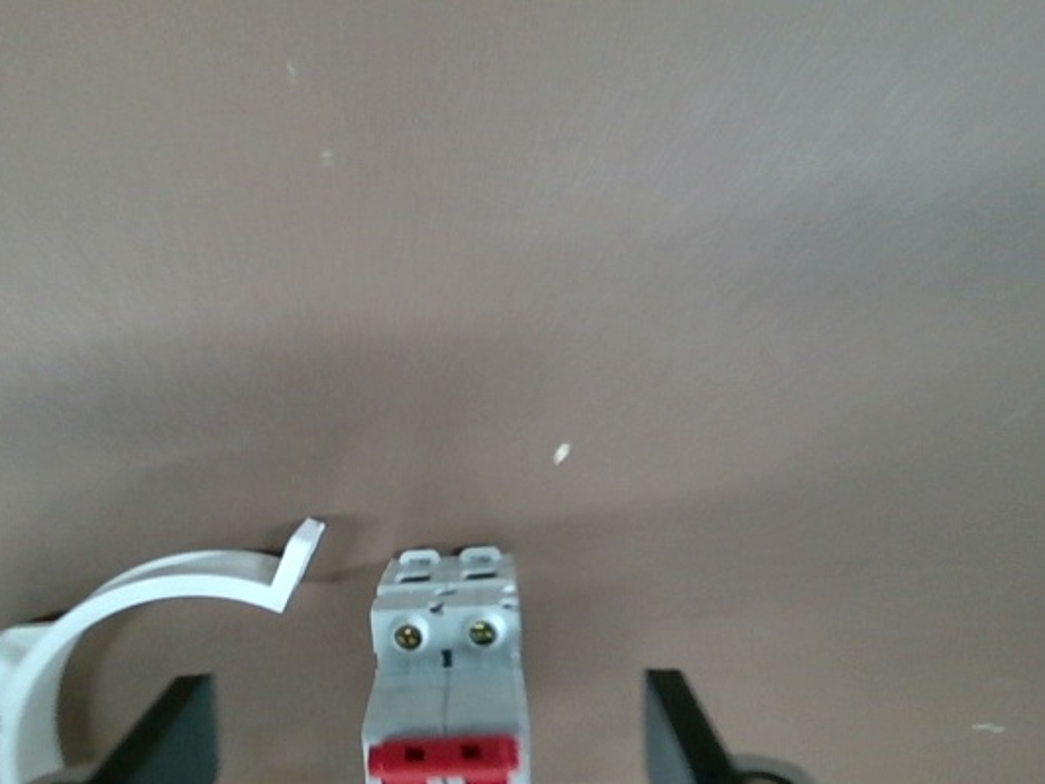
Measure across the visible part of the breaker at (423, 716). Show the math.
Actual span ≈ 3.6 cm
Edges: (366, 719), (525, 712)
Apparent span = √((525 − 366)² + (719 − 712)²) = 159 px
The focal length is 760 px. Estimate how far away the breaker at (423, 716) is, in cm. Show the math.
Depth = focal length × actual span ÷ apparent span = 760 × 3.6 ÷ 159 = 17.2 cm
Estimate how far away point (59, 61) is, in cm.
20.2
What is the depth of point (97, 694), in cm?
23.5
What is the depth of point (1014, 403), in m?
0.215
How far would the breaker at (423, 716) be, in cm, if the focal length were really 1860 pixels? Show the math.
Depth = focal length × actual span ÷ apparent span = 1860 × 3.6 ÷ 159 = 42.1 cm
